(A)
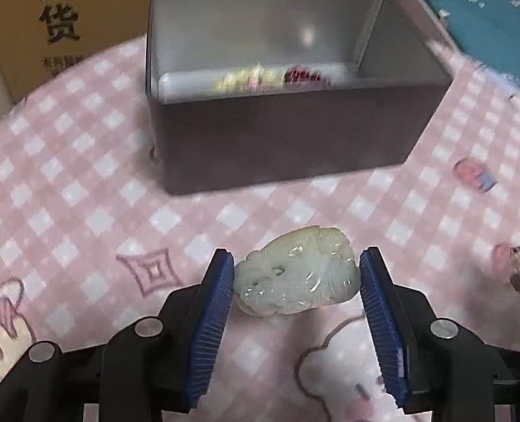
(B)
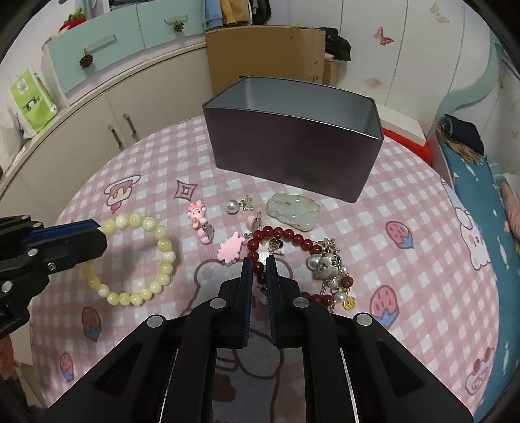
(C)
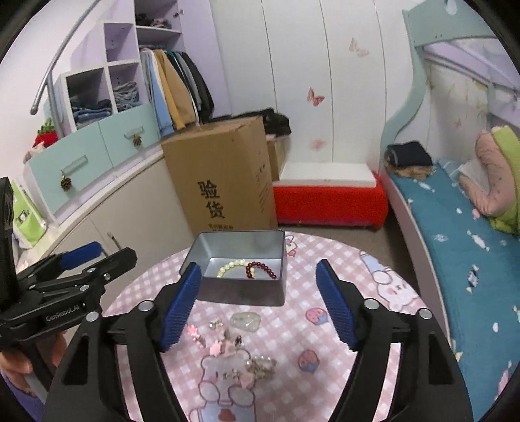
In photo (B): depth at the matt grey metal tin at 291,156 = 0.151 m
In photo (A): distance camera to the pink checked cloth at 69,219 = 0.175 m
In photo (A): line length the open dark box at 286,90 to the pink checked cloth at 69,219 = 0.126 m
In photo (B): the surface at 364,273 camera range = 0.127 m
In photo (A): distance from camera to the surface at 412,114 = 0.170 m
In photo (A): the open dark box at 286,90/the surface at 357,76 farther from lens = the surface at 357,76
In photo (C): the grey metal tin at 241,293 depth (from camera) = 0.259 m
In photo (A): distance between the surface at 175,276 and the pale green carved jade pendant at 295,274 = 0.069 m
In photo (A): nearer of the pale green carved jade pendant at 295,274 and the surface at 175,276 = the pale green carved jade pendant at 295,274
